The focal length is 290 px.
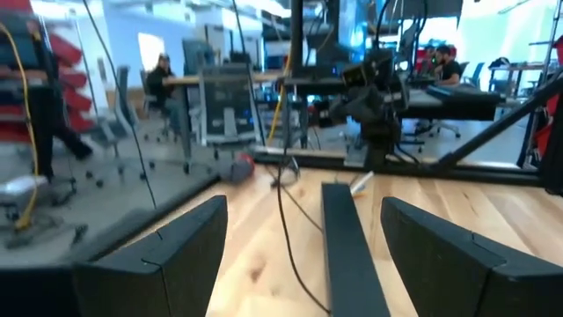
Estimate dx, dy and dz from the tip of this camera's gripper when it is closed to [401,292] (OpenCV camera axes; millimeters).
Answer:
(114, 120, 189)

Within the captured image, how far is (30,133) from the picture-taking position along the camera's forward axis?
2.283m

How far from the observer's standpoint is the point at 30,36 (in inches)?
84.40

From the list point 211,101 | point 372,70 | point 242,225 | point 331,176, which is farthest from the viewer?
point 211,101

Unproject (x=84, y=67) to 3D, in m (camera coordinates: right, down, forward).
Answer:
(-2.187, -1.027, 3.100)

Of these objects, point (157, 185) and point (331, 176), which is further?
point (157, 185)

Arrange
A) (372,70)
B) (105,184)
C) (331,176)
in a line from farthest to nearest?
(105,184) > (331,176) > (372,70)

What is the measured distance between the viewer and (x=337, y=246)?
308 millimetres

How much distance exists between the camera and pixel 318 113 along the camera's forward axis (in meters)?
0.612

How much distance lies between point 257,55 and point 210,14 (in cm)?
92.6

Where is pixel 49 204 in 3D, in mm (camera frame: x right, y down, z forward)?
(-1893, 355, 2279)

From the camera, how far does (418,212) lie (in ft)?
0.295

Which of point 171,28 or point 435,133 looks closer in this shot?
point 435,133

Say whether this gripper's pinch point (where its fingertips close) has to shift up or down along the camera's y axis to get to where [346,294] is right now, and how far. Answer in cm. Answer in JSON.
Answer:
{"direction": "down", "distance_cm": 9.4}

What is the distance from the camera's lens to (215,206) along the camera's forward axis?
93mm

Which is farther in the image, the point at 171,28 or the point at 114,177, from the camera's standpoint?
the point at 171,28

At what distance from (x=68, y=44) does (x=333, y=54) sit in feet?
10.703

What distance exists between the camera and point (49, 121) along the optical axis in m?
2.365

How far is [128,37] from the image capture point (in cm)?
381.5

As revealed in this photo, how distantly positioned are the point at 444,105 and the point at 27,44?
112.02 inches

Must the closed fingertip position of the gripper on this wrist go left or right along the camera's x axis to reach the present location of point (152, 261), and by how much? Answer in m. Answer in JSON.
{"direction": "left", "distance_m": 0.037}

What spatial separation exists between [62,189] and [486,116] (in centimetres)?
304.8

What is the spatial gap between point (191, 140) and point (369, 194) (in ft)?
8.694

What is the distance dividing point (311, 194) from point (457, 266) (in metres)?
0.492

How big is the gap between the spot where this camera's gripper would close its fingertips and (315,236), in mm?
321

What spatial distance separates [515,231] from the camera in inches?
16.26

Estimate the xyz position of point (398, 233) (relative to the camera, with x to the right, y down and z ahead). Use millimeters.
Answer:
(38, 24, 94)
